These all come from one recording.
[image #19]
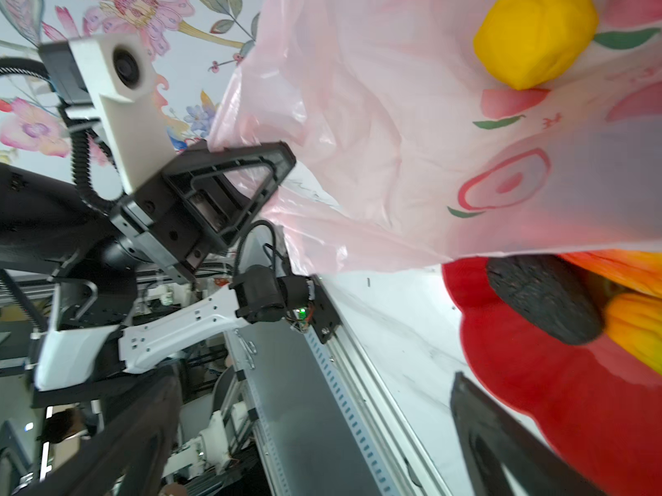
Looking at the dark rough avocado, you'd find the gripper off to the left in this shot.
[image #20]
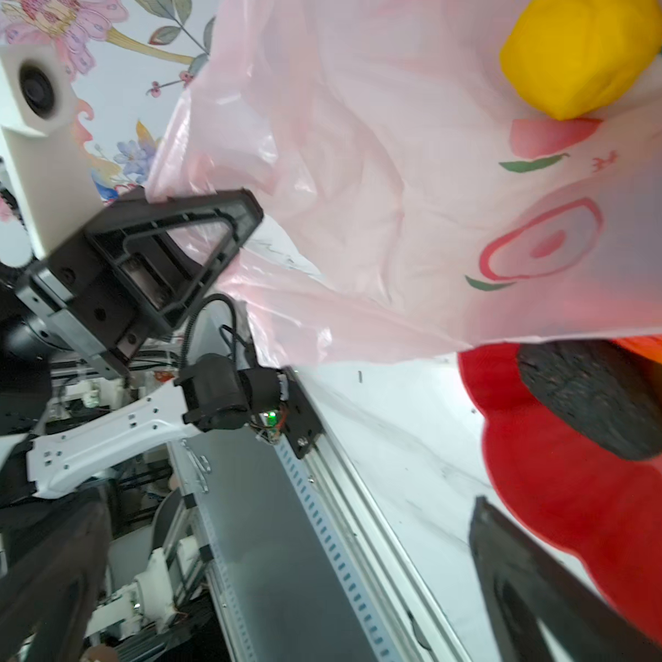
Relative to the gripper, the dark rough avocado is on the right.
